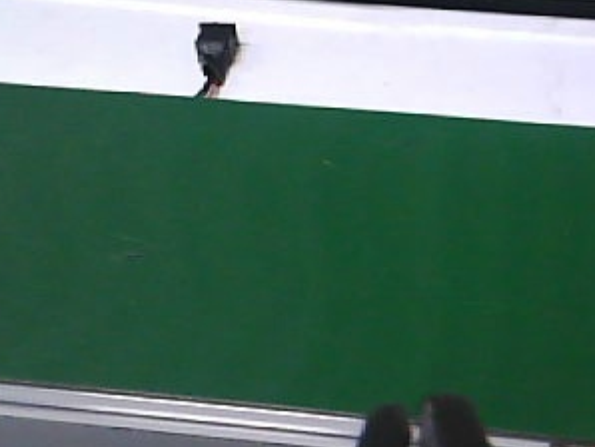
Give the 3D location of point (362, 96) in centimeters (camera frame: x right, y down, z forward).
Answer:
(3.5, -6.9, 53.1)

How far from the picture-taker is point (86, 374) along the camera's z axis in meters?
0.342

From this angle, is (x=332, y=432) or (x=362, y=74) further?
(x=362, y=74)

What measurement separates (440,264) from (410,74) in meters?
0.209

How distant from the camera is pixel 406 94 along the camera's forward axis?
529mm

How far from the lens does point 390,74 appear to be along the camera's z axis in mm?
542

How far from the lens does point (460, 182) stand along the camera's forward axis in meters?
0.381

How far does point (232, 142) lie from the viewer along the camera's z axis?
41.0cm

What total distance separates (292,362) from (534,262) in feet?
0.311

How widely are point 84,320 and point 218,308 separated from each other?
46 millimetres

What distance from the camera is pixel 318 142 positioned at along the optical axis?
40.5 centimetres

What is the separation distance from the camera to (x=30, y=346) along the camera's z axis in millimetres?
352

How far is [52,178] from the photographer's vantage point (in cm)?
40.7

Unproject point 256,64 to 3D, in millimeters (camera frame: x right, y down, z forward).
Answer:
(-23, -89, 558)

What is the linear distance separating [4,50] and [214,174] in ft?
0.804

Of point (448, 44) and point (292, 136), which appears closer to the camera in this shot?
point (292, 136)

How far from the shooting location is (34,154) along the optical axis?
418 millimetres

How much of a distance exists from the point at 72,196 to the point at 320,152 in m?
0.098

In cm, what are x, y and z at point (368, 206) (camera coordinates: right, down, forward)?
(2.7, -0.7, 37.9)

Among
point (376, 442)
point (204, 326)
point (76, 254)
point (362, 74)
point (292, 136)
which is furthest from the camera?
point (362, 74)

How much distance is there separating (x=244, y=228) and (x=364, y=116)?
75 mm

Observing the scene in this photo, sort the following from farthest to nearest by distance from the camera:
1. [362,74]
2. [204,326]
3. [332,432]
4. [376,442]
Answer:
[362,74] > [204,326] > [332,432] > [376,442]
